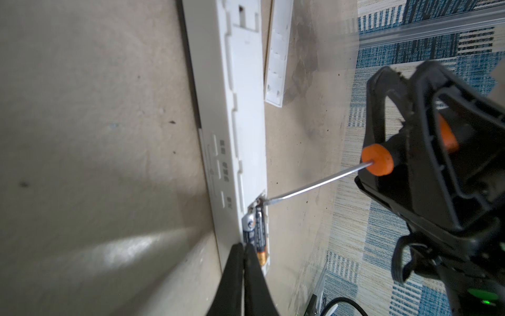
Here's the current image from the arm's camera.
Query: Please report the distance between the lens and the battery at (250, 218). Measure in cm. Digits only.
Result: 8.8
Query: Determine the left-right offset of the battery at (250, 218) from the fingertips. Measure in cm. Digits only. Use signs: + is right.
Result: +0.4
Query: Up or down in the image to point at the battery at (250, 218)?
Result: up
